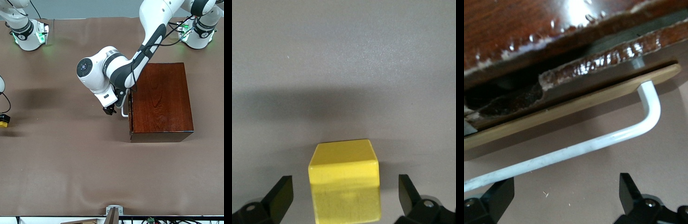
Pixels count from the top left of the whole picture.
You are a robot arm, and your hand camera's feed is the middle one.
The Euclidean distance from the gripper fingertips to the yellow block at (343, 186) is 4.0 cm.
